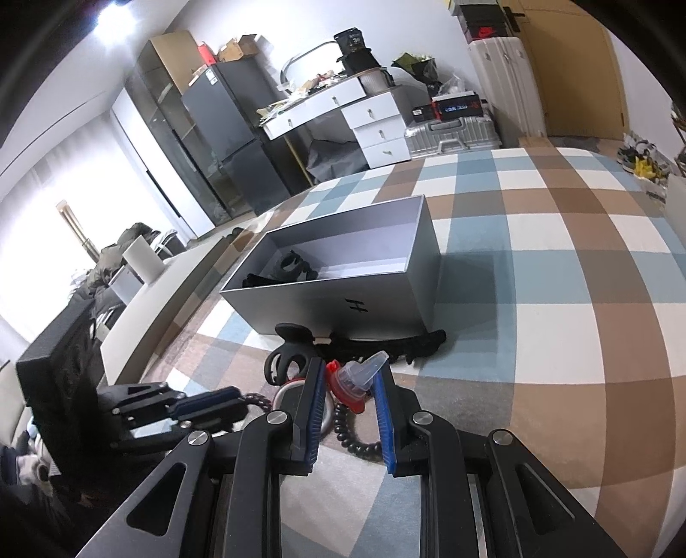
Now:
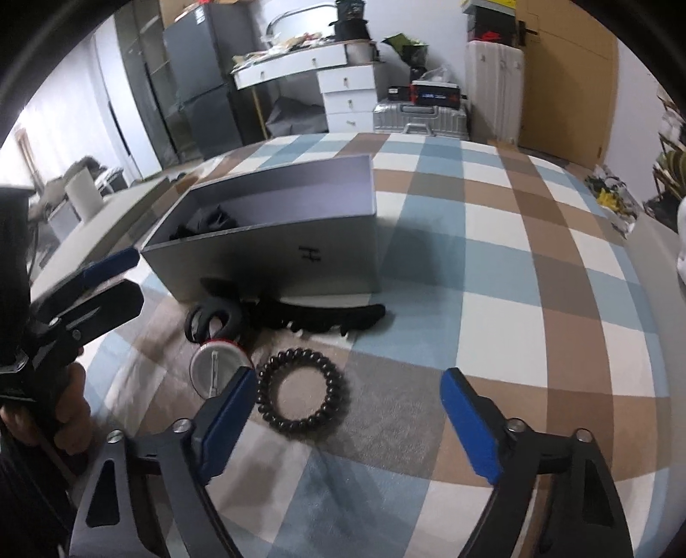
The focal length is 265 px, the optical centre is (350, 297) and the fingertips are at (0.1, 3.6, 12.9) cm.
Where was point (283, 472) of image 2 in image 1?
[360, 492]
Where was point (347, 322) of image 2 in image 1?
[412, 351]
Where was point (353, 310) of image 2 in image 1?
[417, 339]
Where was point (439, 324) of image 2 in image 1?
[496, 339]
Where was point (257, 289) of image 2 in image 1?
[328, 331]
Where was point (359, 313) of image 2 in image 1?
[422, 341]
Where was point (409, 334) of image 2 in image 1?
[470, 354]
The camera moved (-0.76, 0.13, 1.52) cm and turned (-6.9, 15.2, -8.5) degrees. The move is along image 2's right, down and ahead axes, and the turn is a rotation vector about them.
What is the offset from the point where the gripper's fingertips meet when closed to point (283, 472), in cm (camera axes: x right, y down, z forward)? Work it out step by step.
In image 1: (360, 492)
Lens distortion: too large to triangulate
Estimated depth ≈ 11.4 cm
Right of the camera ≈ -3.5 cm
Down from the camera ≈ 9.2 cm
Offset = (right, down, depth) − fingertips = (-3.5, 9.2, 11.4) − (0.1, 3.6, 12.9) = (-3.6, 5.6, -1.5) cm
Between the fingers? no
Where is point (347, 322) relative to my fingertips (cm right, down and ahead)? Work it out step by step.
In image 1: (412, 351)
Lens distortion: too large to triangulate
Estimated depth ≈ 16.0 cm
Right of the camera = (x − centre x) × depth ÷ focal length = (347 − 350) × 16.0 ÷ 265 = -0.2 cm
Down from the camera = (y − centre y) × depth ÷ focal length = (322 − 297) × 16.0 ÷ 265 = 1.5 cm
Offset = (right, down, depth) − fingertips = (-0.2, 1.5, 16.0) − (0.1, 3.6, 12.9) = (-0.3, -2.1, 3.1) cm
Between the fingers? no
